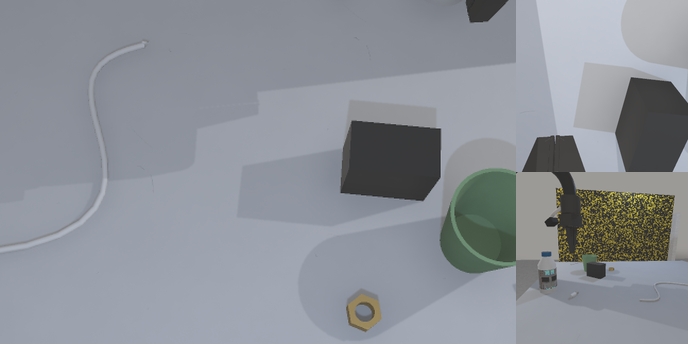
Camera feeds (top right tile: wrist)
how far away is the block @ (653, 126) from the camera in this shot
about 8.5in
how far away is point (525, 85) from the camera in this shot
about 9.7in
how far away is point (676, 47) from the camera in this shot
about 9.8in
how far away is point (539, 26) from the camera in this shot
about 8.6in
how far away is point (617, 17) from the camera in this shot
about 8.9in
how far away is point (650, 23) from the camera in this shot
about 9.2in
